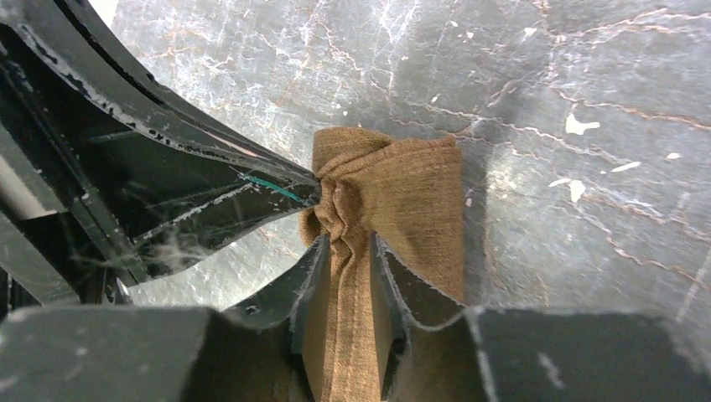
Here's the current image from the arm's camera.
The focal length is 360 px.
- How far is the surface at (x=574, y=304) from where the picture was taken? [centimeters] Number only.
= 13.8
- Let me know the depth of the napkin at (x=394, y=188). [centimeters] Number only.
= 16.0
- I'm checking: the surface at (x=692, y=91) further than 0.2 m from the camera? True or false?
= False.
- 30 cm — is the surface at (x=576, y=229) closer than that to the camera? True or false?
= True.
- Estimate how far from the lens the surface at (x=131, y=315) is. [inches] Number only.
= 1.4
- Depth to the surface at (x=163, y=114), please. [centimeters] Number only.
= 11.8
